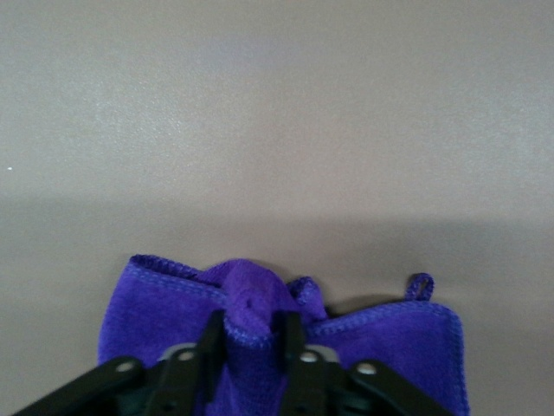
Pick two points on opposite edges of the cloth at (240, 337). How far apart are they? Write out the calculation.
Physical size ≈ 16.3 cm
Edge pixels: (101, 331), (462, 347)
Apparent size = √((462 − 101)² + (347 − 331)²) = 361 px
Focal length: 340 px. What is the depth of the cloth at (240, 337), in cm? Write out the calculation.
Depth = focal length × physical size / apparent size = 340 × 16.3 / 361 = 15.4 cm
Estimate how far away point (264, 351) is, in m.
0.13
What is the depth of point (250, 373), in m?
0.13
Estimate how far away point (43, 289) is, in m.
0.17
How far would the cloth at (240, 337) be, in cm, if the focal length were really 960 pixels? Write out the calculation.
Depth = focal length × physical size / apparent size = 960 × 16.3 / 361 = 43.3 cm
